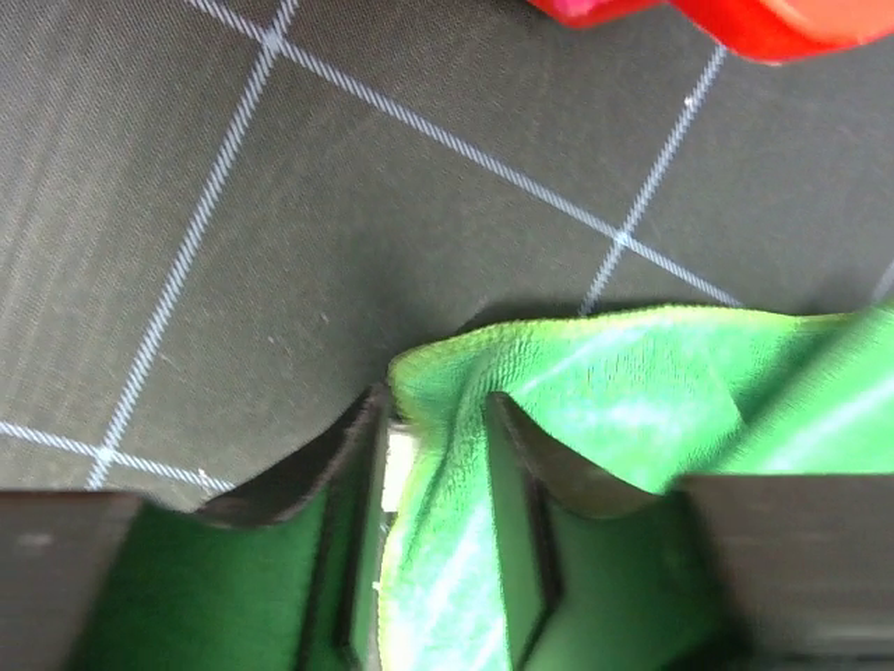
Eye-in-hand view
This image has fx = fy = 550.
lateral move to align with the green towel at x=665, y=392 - Right by 0.069 metres.
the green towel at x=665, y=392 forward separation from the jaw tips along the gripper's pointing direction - 0.012 metres.
